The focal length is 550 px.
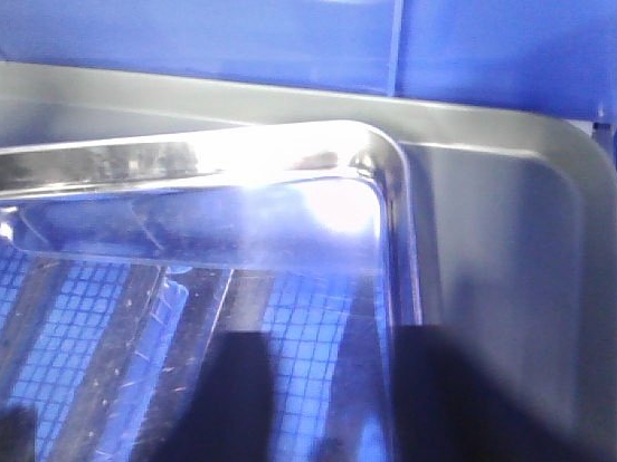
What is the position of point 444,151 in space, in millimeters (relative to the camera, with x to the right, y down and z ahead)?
(59, -35, 237)

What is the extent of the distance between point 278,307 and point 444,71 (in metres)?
0.124

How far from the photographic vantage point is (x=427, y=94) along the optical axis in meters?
0.246

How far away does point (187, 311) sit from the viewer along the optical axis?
9.78 inches

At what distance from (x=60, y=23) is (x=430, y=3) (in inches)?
6.81

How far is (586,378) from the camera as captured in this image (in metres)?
0.185

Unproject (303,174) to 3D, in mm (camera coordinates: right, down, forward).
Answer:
(-2, -25, 241)

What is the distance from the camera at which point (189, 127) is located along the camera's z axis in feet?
0.867

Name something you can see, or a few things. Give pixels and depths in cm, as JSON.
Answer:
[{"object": "outer tray", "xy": [499, 256], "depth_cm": 21.0}]

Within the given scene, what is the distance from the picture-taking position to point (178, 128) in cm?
26.5

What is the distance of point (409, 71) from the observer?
23.7 cm

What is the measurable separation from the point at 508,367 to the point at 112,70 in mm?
231

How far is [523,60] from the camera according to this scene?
219 millimetres

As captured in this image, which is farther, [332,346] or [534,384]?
[332,346]

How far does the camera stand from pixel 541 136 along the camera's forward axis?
22.8 cm

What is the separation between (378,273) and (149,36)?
152mm

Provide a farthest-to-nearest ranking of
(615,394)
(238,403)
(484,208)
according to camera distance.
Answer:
(484,208), (615,394), (238,403)

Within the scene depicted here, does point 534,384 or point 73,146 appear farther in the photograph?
point 73,146
